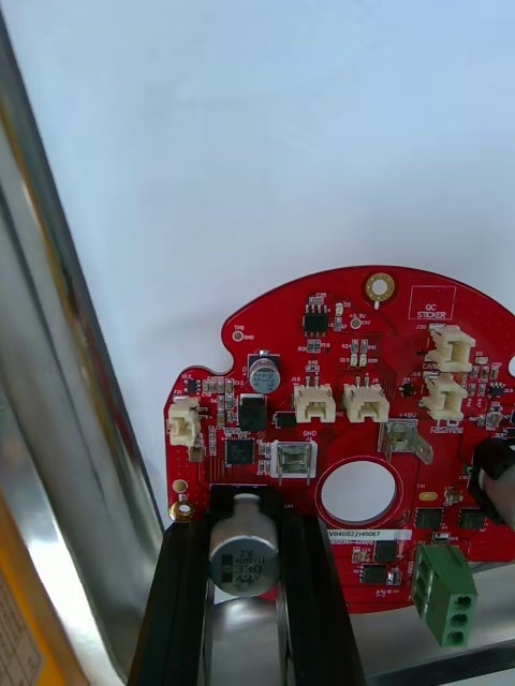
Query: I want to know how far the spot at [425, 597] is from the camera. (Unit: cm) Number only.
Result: 12.4
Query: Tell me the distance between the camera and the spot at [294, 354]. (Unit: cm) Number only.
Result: 10.7
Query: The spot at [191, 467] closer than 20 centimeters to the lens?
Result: Yes
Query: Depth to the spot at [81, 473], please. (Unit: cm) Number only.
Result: 11.8
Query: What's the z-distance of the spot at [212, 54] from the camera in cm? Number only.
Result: 10.7
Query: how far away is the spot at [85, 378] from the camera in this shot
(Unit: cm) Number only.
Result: 12.0
